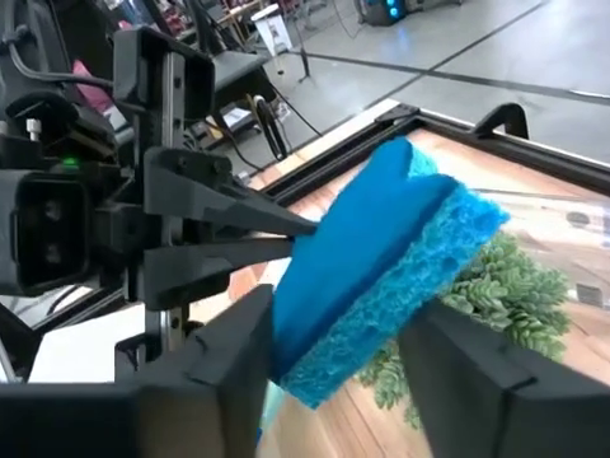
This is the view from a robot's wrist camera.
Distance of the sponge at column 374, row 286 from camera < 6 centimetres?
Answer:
no
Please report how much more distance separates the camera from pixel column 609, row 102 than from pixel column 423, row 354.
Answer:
192.9 centimetres
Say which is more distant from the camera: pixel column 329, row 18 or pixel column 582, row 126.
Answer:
pixel column 329, row 18
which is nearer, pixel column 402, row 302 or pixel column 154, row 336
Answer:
pixel column 402, row 302
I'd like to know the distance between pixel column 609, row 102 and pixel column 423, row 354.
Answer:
249.4 centimetres
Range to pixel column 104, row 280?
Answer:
19.7 centimetres
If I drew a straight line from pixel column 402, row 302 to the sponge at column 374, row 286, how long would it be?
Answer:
0.7 centimetres
